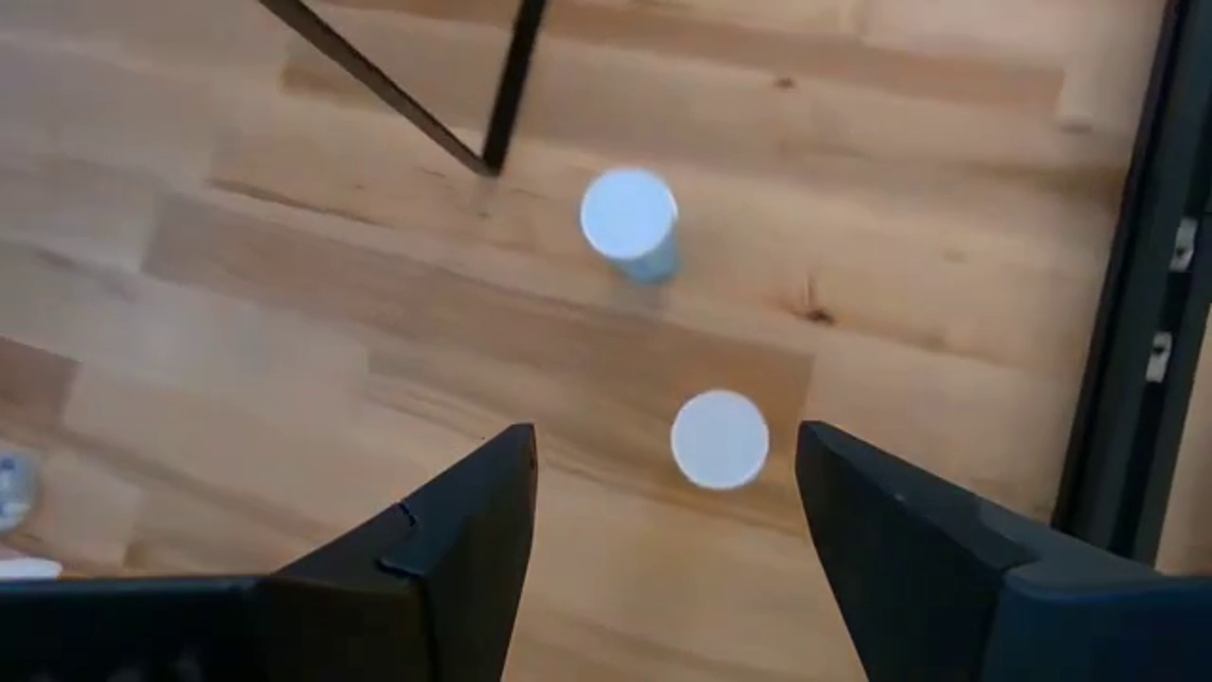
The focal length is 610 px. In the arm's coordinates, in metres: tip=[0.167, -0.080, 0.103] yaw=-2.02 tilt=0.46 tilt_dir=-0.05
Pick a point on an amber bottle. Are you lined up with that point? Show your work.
Amber bottle: at (722, 436)
Where the gripper would land: (698, 422)
Error right in the picture ≈ 0.006 m
Error up in the picture ≈ -0.004 m
Picture right, in the arm's axes = (cos(yaw), sin(yaw)) = (cos(-2.02), sin(-2.02)) = (-0.434, -0.901)
Picture up, in the arm's axes = (-sin(yaw), cos(yaw)) = (0.901, -0.434)
Move = error right × picture right + error up × picture up = 0.006 × (-0.434, -0.901) + (-0.004) × (0.901, -0.434) = (-0.006, -0.004) m
New position = tip + move = (0.167, -0.080) + (-0.006, -0.004) = (0.161, -0.084) m
Distance to move = √((-0.006)² + (-0.004)²) = 0.007 m
Lined up (within 0.02 m)? 0.007 < 0.02, so yes
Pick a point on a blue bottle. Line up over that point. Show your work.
Blue bottle: at (629, 215)
Where the gripper would land: (698, 422)
Error right in the picture ≈ -0.019 m
Error up in the picture ≈ 0.058 m
Picture right, in the arm's axes = (cos(yaw), sin(yaw)) = (cos(-2.02), sin(-2.02)) = (-0.434, -0.901)
Picture up, in the arm's axes = (-sin(yaw), cos(yaw)) = (0.901, -0.434)
Move = error right × picture right + error up × picture up = -0.019 × (-0.434, -0.901) + 0.058 × (0.901, -0.434) = (0.061, -0.008) m
New position = tip + move = (0.167, -0.080) + (0.061, -0.008) = (0.228, -0.088) m
Distance to move = √(0.061² + (-0.008)²) = 0.062 m
Lined up before the move (within 0.02 m)? 0.062 ≥ 0.02, so no
